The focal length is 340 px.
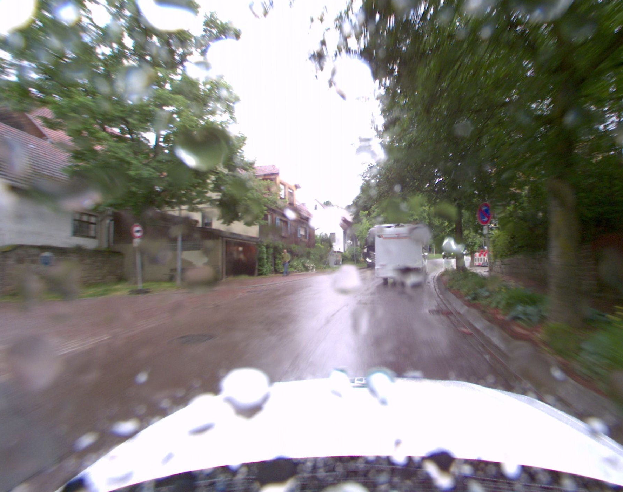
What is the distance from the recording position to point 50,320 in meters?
9.28

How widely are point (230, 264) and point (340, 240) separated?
27.7m

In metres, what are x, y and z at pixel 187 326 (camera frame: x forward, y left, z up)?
(7.60, 2.54, -1.68)

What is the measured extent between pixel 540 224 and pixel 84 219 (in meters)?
25.6

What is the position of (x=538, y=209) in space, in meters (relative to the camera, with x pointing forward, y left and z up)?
(13.25, -9.68, 1.54)

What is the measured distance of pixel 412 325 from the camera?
574 inches

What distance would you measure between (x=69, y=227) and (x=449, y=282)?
19.7 m

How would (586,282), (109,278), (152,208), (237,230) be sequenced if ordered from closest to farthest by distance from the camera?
(586,282) < (152,208) < (109,278) < (237,230)

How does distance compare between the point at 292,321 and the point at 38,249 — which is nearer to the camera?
the point at 292,321

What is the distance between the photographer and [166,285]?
18.2 meters

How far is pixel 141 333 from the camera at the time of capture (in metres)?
7.23

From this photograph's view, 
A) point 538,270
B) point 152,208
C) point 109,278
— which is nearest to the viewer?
point 538,270

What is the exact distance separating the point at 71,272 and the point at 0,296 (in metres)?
3.49

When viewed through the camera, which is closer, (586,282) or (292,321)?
(292,321)

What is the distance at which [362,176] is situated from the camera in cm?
1883

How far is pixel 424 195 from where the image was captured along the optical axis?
1692 cm

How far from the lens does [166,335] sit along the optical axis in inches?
269

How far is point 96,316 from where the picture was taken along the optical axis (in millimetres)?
9527

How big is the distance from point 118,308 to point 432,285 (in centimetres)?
1139

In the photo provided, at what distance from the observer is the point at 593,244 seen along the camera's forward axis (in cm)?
861

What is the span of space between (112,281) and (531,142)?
904 inches

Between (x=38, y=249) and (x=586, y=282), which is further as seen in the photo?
(x=38, y=249)

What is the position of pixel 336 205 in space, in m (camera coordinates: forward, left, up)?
(65.94, -5.22, 7.76)
